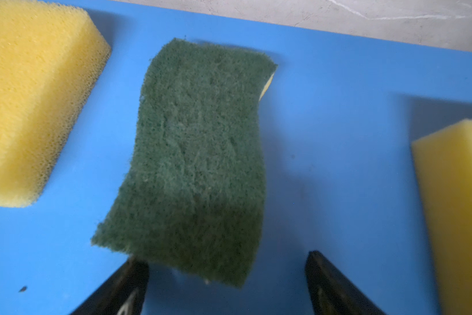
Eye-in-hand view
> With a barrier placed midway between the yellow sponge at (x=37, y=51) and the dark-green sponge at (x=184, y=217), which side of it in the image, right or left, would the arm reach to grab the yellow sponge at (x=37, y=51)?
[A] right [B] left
[B] left
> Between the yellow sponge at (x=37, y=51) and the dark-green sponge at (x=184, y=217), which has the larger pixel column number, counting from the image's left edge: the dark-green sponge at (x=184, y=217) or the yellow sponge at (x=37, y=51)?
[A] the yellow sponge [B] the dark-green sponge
[B] the dark-green sponge
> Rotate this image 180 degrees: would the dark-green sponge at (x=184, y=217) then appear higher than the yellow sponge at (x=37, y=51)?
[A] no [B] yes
[B] yes
